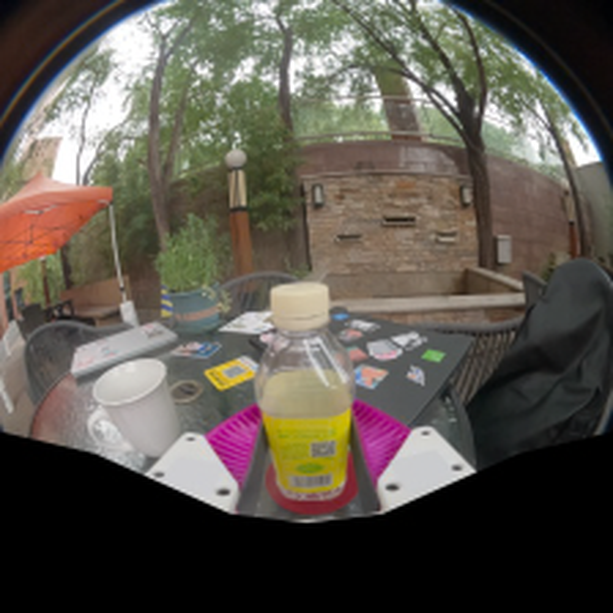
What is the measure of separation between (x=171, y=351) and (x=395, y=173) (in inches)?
135.78

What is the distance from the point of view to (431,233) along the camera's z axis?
3.01 metres

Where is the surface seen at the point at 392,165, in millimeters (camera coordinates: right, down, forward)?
(1210, -1988, 2834)

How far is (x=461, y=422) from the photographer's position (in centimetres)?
21.3

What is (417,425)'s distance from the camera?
22.5cm

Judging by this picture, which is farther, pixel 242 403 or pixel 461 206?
pixel 461 206

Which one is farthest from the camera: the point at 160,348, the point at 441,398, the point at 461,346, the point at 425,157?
the point at 425,157

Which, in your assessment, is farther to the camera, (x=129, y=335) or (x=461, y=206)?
(x=461, y=206)

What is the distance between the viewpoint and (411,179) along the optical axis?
282.9 cm

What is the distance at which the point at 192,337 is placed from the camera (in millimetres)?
546

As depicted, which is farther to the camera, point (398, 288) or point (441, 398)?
point (398, 288)

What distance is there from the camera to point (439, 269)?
3.13 metres

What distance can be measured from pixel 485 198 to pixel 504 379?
374.3 cm

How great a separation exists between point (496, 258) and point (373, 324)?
3.86 metres

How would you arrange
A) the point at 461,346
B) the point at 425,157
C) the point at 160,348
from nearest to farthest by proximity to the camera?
the point at 461,346 < the point at 160,348 < the point at 425,157

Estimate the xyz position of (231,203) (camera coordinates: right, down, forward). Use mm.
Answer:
(-857, -1129, 2411)

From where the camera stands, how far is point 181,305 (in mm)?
557

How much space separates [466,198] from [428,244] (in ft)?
3.42

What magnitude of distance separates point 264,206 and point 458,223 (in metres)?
2.77

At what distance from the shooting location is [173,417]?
0.20 m

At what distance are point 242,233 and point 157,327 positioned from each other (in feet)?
6.87

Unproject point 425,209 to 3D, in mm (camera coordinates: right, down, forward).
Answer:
(1678, -1363, 2919)

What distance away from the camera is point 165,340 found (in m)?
0.51
